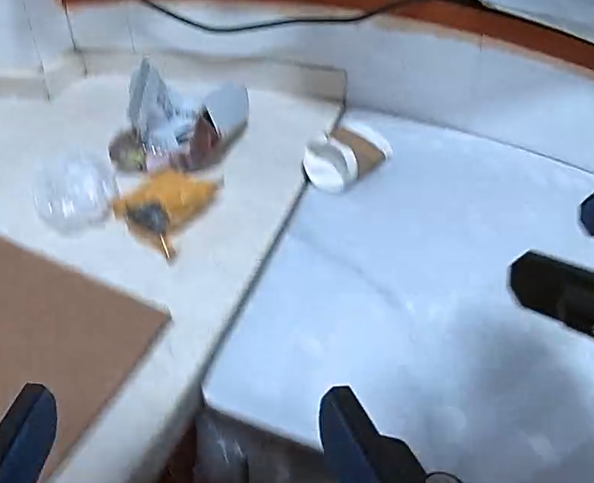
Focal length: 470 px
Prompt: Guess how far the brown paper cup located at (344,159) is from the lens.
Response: About 42.2 centimetres

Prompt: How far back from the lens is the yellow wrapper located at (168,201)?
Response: About 35.8 centimetres

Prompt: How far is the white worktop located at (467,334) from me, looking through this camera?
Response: About 32.0 centimetres

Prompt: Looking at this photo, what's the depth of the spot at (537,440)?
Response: About 26.1 centimetres

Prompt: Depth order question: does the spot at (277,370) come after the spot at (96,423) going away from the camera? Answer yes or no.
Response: Yes

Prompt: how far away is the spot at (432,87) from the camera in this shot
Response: About 49.9 centimetres

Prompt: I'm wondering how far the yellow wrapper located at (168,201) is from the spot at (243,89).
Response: About 18.0 centimetres

